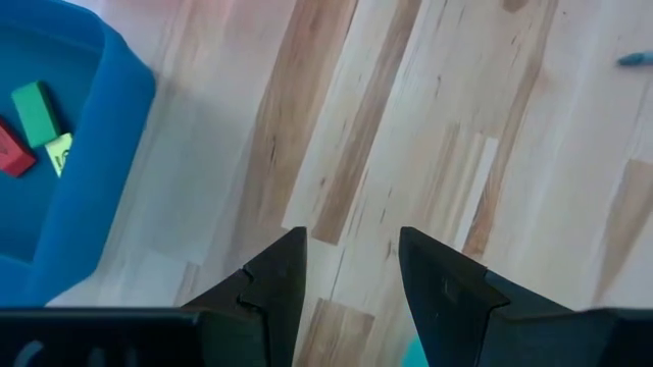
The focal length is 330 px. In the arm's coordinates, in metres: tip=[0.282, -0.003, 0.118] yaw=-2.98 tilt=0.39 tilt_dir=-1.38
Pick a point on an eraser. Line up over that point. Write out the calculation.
Eraser: pixel (31, 98)
Going straight down, the gripper lands at: (345, 219)
Gap right in the image ≈ -0.226 m
Gap up in the image ≈ 0.088 m
Image right, in the arm's axes = (cos(yaw), sin(yaw)) = (cos(-2.98), sin(-2.98)) = (-0.987, -0.161)
Image up, in the arm's axes = (-sin(yaw), cos(yaw)) = (0.161, -0.987)
Move = gap right · image right + gap up · image up = -0.226 · (-0.987, -0.161) + 0.088 · (0.161, -0.987) = (0.237, -0.050) m
Goal = tip + move = (0.282, -0.003) + (0.237, -0.050) = (0.519, -0.053) m
Distance to move = √(0.237² + (-0.050)²) = 0.242 m
Lined up to begin with (within 0.02 m)? 0.242 ≥ 0.02, so no
